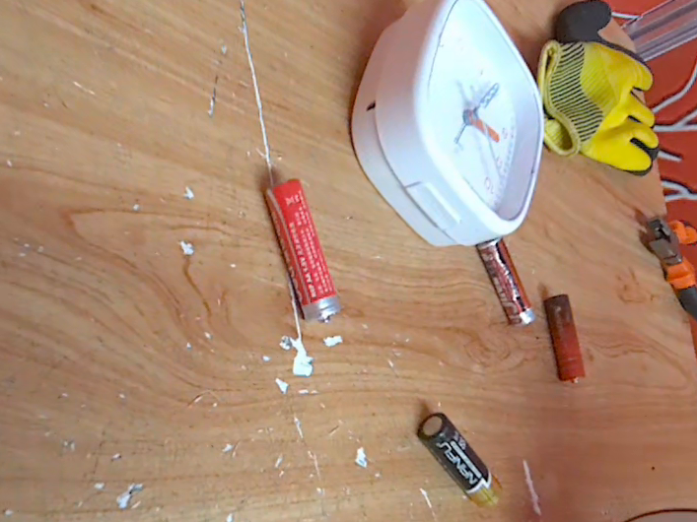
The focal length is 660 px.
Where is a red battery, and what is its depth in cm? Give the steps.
Position in the image: (319, 304)
Edge pixels: (281, 184), (324, 320)
Size in the image = √((324 − 281)² + (320 − 184)²) = 143 px
Actual size ≈ 4.8 cm
Distance from the camera = focal length × actual size / size in the image = 660 × 4.8 / 143 = 22.2 cm
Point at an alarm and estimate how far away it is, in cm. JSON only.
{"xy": [445, 116], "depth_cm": 28.4}
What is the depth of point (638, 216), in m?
0.585
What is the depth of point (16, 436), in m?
0.164
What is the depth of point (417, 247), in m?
0.315
